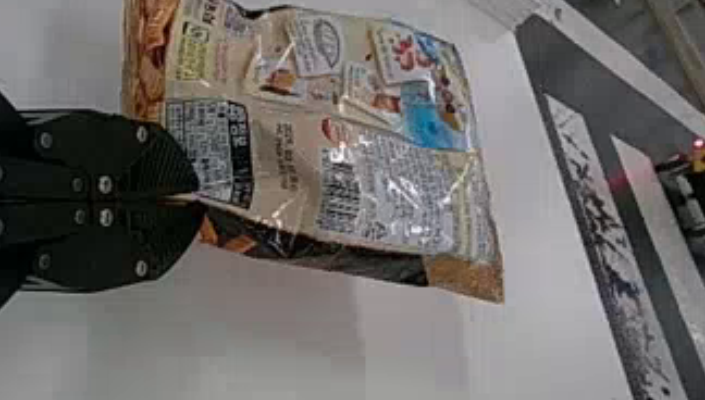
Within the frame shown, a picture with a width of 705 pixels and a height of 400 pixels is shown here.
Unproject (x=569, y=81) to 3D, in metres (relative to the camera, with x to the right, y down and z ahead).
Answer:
(1.389, -0.764, 3.038)

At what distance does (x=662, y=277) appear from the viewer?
2604 millimetres

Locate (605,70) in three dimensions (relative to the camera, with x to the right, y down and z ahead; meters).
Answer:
(1.982, -1.016, 3.697)

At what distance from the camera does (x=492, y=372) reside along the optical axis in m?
0.330

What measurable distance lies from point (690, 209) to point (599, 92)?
3.669ft

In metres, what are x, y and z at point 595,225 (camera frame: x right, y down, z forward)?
(1.206, 0.124, 2.357)

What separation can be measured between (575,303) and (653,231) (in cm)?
287.3

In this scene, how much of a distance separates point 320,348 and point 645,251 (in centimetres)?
286.9

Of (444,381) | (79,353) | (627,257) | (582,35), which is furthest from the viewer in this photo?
(582,35)

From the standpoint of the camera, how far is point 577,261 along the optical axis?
18.52 inches

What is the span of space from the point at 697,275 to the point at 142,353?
3.574 m

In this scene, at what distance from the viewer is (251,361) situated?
0.231 m

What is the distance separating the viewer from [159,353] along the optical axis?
207 millimetres

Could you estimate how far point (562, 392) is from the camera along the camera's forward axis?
0.368 m

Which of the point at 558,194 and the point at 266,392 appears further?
the point at 558,194

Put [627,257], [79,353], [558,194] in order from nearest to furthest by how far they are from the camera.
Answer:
[79,353]
[558,194]
[627,257]

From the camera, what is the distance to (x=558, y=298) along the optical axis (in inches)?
16.58

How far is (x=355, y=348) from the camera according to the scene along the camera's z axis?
27.0 cm

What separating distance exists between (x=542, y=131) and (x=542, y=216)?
0.446ft

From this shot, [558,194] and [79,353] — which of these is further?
[558,194]

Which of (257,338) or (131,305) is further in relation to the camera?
(257,338)

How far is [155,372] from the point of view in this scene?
0.666 feet

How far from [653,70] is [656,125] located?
123.5cm
